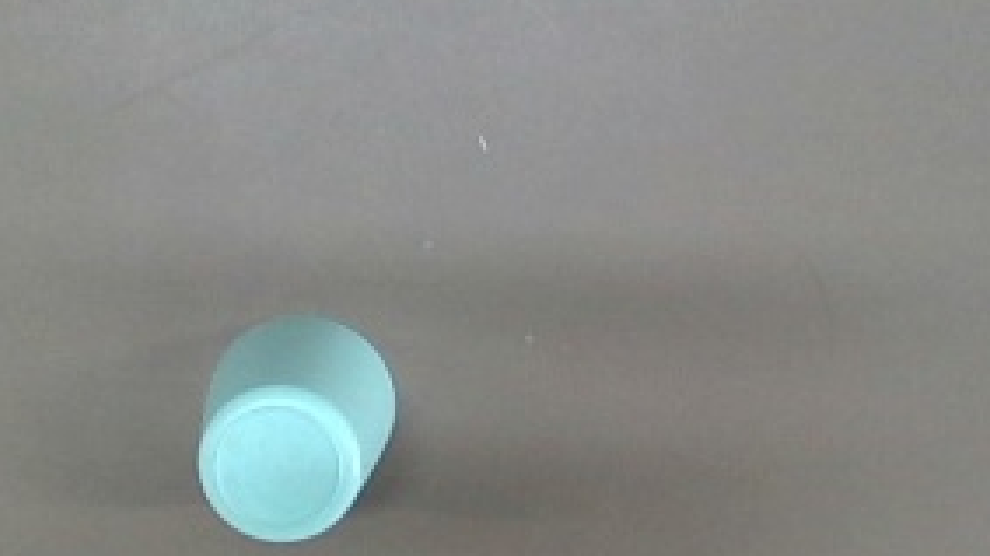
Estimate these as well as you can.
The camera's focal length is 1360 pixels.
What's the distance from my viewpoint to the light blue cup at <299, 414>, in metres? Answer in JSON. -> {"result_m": 0.464}
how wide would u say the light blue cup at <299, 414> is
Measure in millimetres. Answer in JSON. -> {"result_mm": 65}
